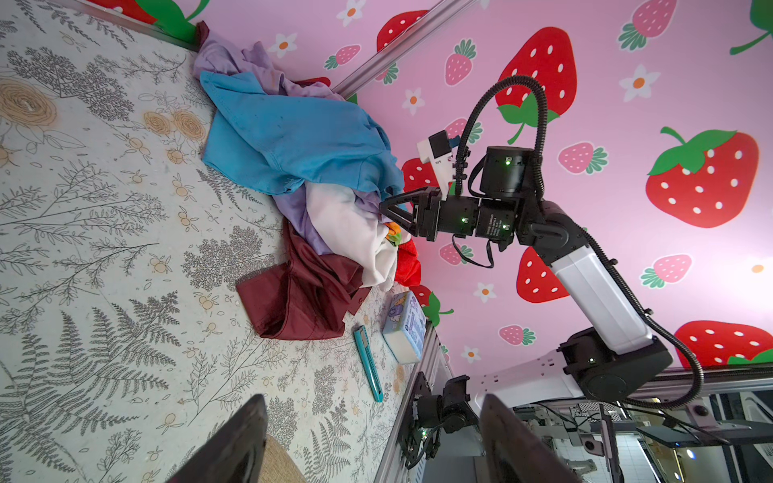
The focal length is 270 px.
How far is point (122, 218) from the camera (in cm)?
27.4
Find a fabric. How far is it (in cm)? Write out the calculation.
Pixel: (296, 299)
Endpoints: (264, 271), (342, 320)
Span in pixels = sqrt((342 - 264)**2 + (320 - 271)**2) = 92 px
Real span ~ 13.7 cm
Distance = focal length * real span / span in pixels = 270 * 13.7 / 92 = 40.2 cm
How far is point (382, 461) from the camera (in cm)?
49.6
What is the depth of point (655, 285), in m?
0.632
